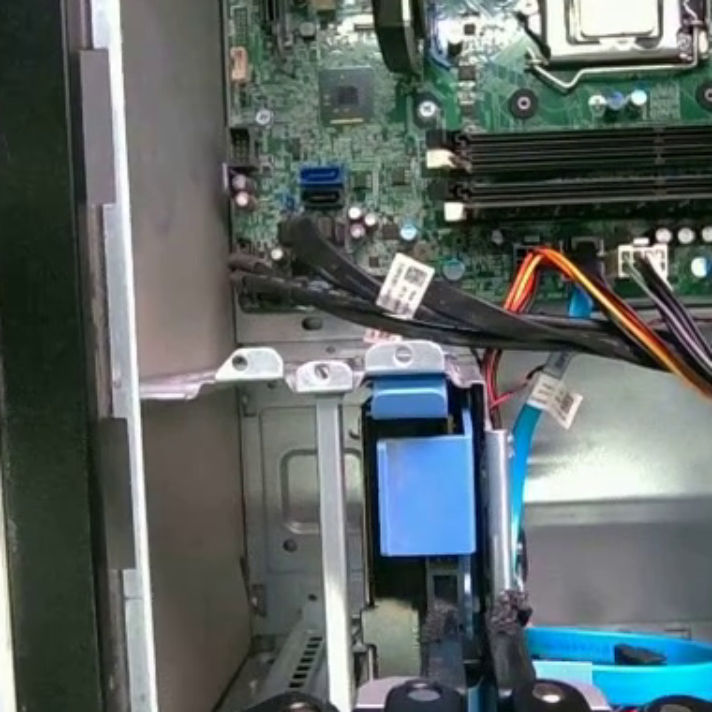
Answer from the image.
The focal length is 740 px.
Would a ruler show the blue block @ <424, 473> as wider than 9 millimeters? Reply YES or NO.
YES.

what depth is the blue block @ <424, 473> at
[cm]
16.3 centimeters.

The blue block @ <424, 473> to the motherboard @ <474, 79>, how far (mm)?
192 millimeters.

